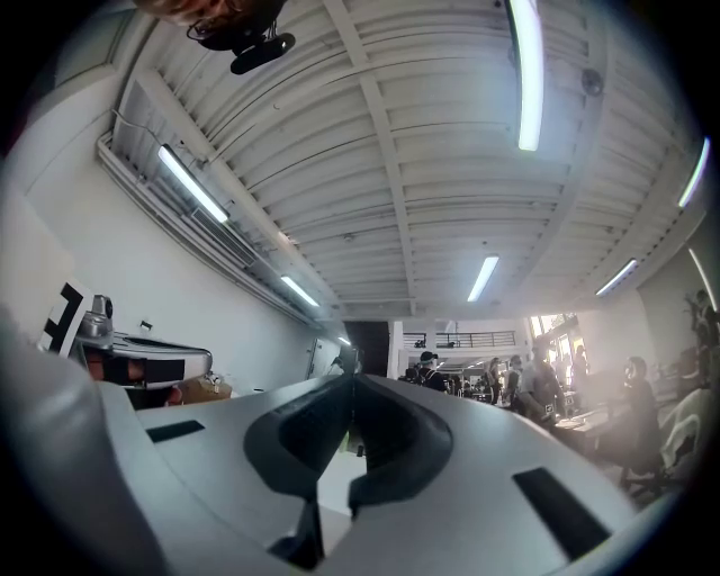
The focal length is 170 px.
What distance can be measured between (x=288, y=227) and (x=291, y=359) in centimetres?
371.6

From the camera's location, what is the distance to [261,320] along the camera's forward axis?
357.5 cm

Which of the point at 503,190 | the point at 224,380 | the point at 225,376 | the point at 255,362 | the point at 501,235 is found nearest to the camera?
the point at 503,190

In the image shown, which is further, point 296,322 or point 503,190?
point 296,322

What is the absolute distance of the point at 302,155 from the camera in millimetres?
1290

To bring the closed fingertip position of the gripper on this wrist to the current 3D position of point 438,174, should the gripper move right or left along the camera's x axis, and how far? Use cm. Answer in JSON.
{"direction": "right", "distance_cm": 75.3}

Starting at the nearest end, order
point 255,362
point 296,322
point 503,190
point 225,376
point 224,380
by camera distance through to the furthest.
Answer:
1. point 503,190
2. point 224,380
3. point 225,376
4. point 255,362
5. point 296,322

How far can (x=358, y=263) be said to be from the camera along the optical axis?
264.1 centimetres

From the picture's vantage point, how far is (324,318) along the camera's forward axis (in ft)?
14.882

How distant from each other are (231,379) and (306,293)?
235.0cm

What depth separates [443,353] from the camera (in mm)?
7210

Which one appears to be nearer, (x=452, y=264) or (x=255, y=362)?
(x=452, y=264)

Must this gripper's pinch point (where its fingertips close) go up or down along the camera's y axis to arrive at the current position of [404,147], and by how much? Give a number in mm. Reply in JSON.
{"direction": "up", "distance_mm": 1249}

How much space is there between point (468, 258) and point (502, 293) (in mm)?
1461

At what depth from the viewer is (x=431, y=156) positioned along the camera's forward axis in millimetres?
1170

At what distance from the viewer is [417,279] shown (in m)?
2.781

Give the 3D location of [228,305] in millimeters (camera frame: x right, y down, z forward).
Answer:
(-2486, 292, 2844)

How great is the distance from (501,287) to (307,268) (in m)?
3.490

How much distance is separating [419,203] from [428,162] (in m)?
0.425

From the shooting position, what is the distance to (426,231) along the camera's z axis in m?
1.885

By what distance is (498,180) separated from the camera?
1158mm

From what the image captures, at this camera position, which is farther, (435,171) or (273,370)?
(273,370)

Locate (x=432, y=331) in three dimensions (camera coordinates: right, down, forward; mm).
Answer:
(1688, 914, 3548)

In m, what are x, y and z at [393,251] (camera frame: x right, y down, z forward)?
(0.505, -0.542, 2.296)

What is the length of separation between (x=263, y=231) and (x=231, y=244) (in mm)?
719

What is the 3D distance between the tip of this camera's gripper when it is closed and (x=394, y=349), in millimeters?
4324

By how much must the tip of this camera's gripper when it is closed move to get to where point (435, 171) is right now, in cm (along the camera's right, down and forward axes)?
(72.2, -112.9, 116.4)
